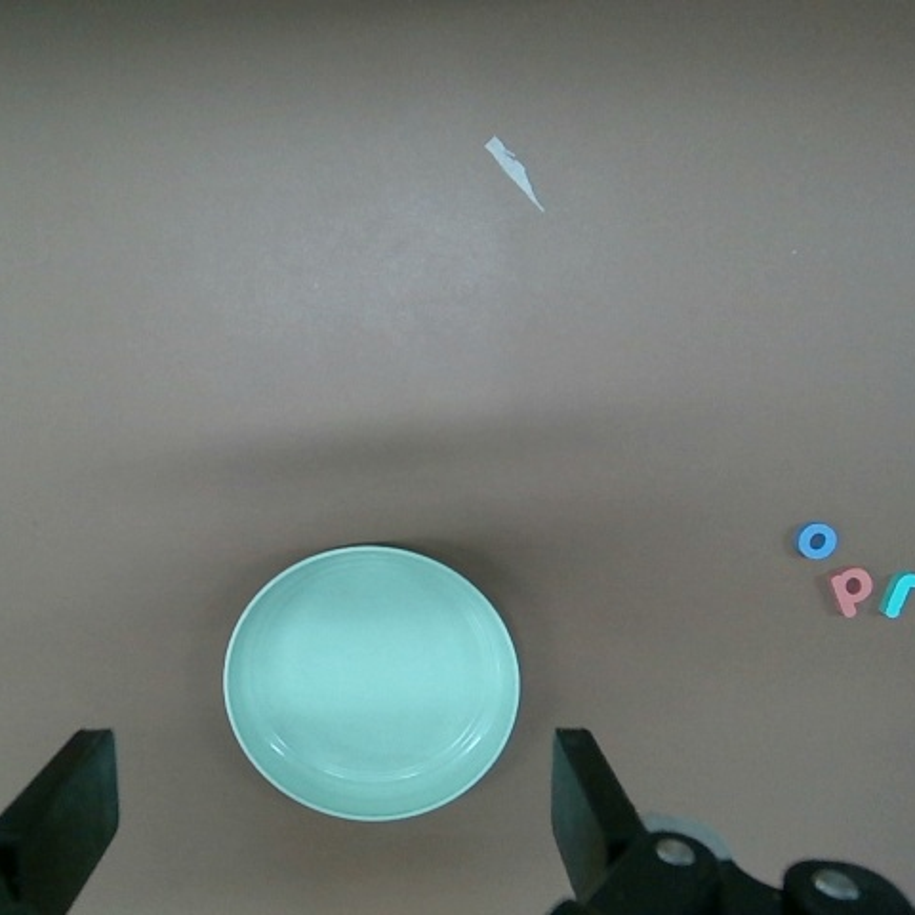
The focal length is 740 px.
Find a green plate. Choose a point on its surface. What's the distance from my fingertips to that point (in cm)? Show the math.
Where the fingertips would meet: at (336, 745), depth: about 16.4 cm
Green plate: at (370, 662), depth: about 50.9 cm
Ahead = object depth - fingertip depth = 50.9 - 16.4 = 34.5 cm
Right of the fingertips: about 0.2 cm
Down from the fingertips: about 7.3 cm
Distance = sqrt(ahead^2 + right^2 + down^2) = sqrt(34.5^2 + 0.2^2 + 7.3^2) = 35.3 cm
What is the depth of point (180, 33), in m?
0.448
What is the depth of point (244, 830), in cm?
54.0
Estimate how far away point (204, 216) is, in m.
0.466
